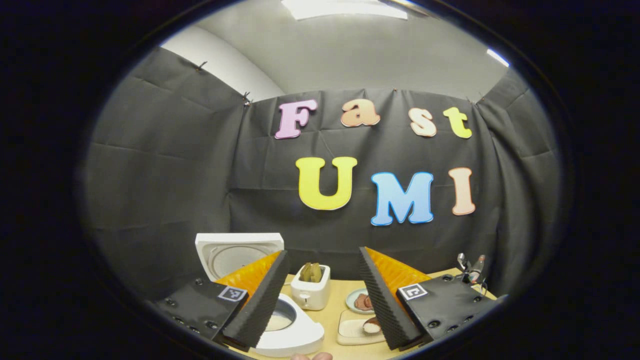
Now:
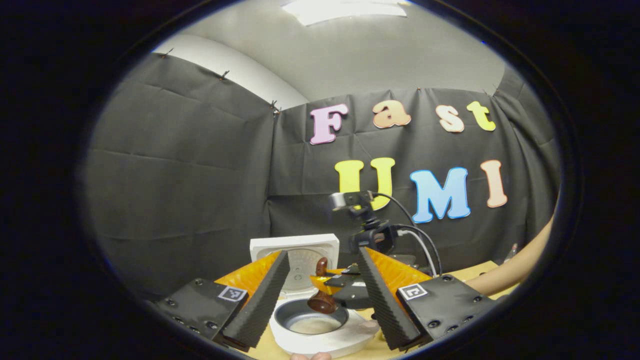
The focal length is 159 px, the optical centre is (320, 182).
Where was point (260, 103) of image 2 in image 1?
[232, 94]
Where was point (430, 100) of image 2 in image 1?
[404, 102]
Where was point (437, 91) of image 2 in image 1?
[415, 94]
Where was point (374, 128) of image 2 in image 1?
[340, 126]
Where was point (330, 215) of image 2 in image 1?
[287, 212]
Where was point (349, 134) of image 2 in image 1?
[314, 131]
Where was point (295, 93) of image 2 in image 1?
[272, 86]
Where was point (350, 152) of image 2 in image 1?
[313, 149]
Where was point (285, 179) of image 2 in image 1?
[246, 172]
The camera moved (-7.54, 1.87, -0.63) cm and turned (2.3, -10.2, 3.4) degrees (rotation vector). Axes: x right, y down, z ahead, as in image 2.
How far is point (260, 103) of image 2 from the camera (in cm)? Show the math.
Same point in image 1: (232, 94)
Lens distortion: too large to triangulate
Depth: about 117.6 cm
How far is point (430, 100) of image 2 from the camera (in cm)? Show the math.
Same point in image 1: (404, 102)
Lens distortion: too large to triangulate
Depth: about 77.4 cm
